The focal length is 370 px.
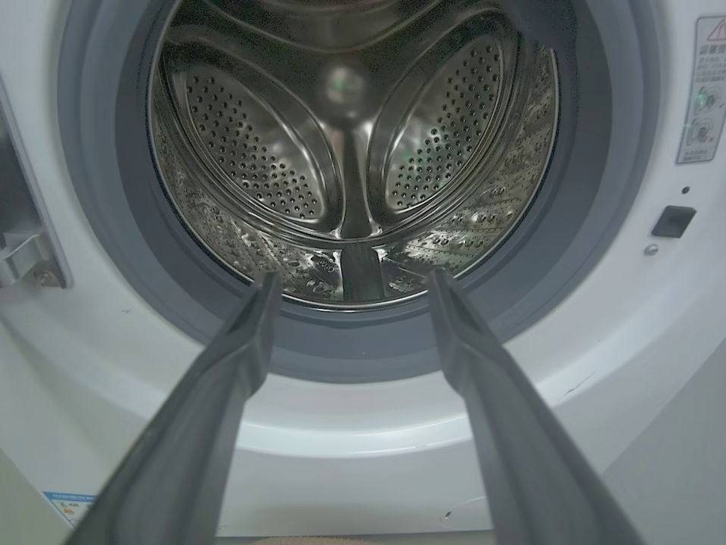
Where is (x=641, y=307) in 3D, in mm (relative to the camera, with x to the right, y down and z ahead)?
(216, 27, 283)

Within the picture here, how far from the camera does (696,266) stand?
0.836 feet

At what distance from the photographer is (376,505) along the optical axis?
42.2 cm

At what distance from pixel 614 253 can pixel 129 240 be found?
32.7 centimetres

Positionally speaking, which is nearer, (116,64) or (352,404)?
(116,64)

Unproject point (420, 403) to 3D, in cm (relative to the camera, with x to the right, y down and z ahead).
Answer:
(5.4, 12.1, 34.7)

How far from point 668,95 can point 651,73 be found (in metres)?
0.018

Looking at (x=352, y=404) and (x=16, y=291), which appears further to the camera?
(x=352, y=404)

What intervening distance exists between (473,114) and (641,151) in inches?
16.82

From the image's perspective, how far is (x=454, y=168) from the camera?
0.653 m

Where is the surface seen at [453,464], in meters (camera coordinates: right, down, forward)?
(0.090, 0.192, 0.374)

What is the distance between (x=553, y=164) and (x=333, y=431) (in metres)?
0.300

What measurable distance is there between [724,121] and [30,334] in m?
0.469

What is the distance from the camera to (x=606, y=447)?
0.382 meters

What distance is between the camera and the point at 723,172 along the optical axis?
8.84 inches

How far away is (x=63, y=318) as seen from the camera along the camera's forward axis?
0.867 feet

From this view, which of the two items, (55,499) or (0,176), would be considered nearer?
(0,176)

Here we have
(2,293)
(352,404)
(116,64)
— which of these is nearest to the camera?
(116,64)

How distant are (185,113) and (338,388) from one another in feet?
1.580

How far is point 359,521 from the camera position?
44.7 cm

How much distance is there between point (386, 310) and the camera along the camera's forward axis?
14.53 inches

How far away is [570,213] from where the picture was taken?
0.837 feet

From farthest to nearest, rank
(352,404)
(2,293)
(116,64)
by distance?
(352,404) → (2,293) → (116,64)
